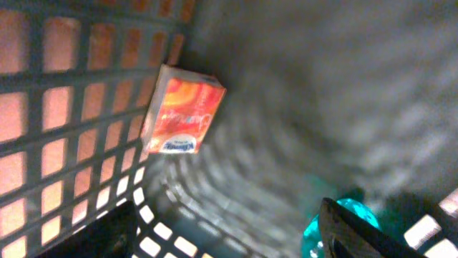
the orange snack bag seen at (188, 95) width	5 cm.
